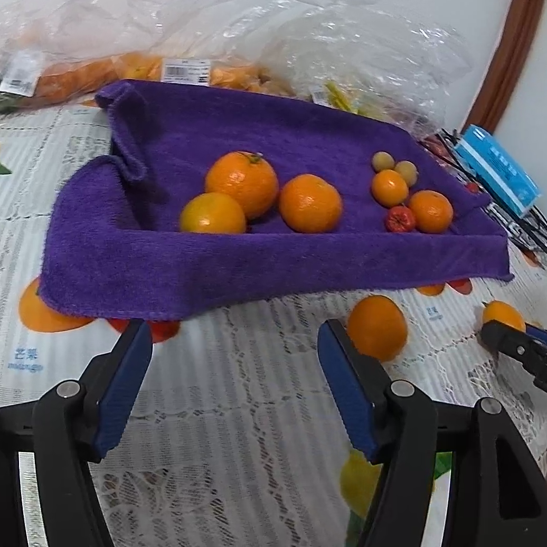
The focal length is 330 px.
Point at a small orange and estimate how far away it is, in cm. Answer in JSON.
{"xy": [244, 177], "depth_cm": 18.2}
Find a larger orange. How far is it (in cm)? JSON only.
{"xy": [376, 327], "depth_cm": 14.3}
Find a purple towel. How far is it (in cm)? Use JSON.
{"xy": [118, 255], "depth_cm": 12.9}
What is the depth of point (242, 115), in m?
0.302
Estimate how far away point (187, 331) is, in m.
0.148
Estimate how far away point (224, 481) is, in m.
0.101
